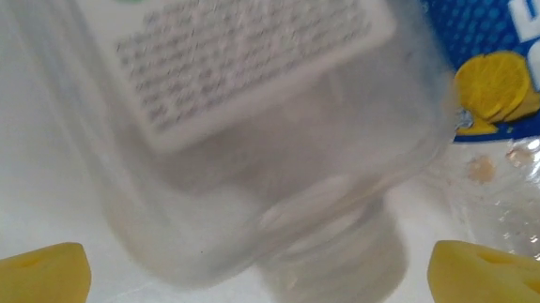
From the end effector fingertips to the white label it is 6.3 centimeters.
